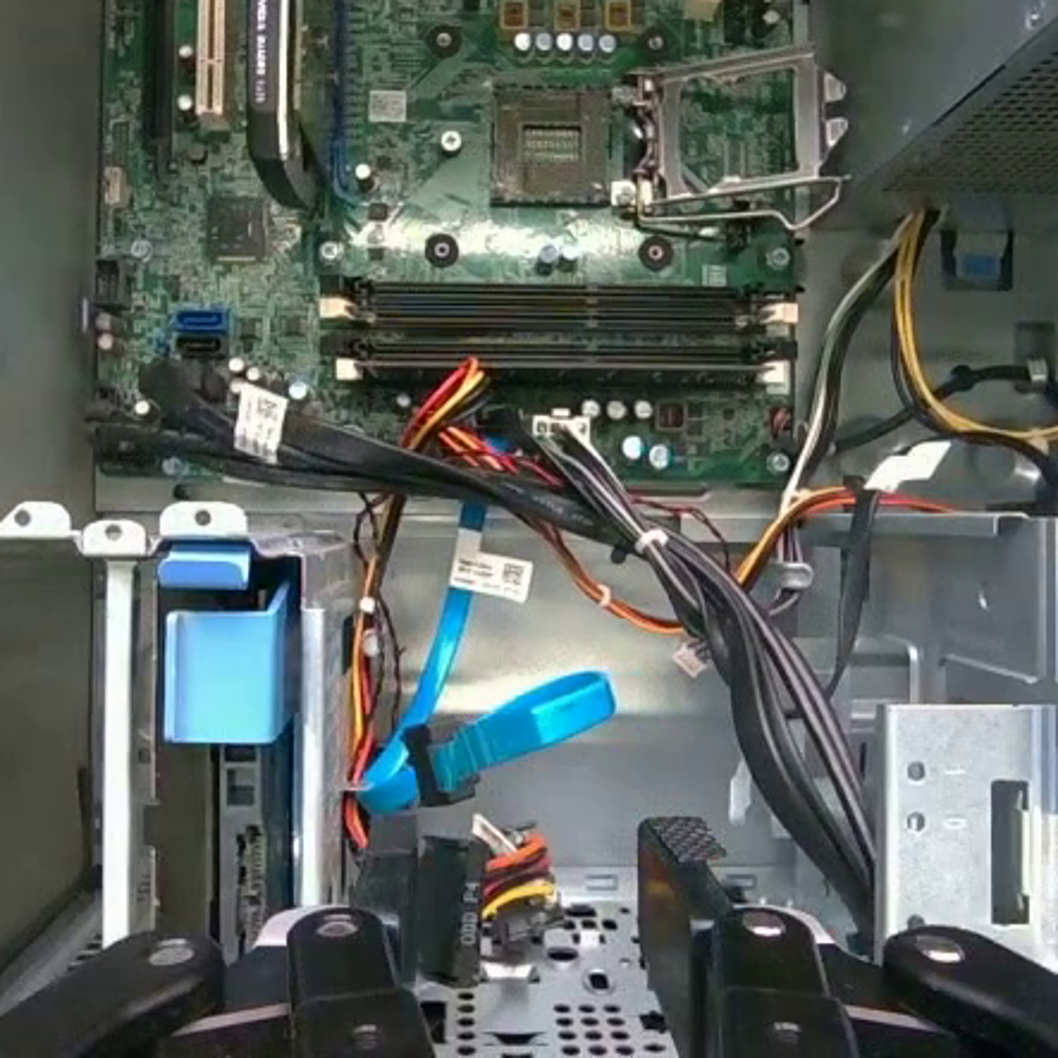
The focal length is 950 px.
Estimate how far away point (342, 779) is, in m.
0.243
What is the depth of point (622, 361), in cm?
32.2
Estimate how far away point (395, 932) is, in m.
0.117
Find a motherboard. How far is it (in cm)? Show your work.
Location: (395, 139)
Opposite edges: (100, 192), (795, 200)
Apparent size = sqrt((795 - 100)^2 + (200 - 192)^2) = 695 px
True size ≈ 23.8 cm
Distance from the camera = focal length * true size / apparent size = 950 * 23.8 / 695 = 32.5 cm
